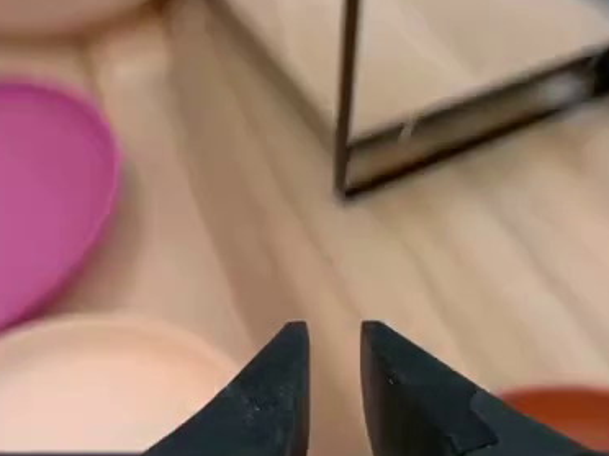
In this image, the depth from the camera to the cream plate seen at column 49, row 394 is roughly 8.9 inches.
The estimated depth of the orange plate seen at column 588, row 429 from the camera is 8.1 inches.
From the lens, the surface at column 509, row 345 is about 9.5 inches away.
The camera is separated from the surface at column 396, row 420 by 3.2 inches.
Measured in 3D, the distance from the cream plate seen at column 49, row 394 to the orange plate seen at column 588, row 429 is 8.8 inches.
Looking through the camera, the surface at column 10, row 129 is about 12.8 inches away.
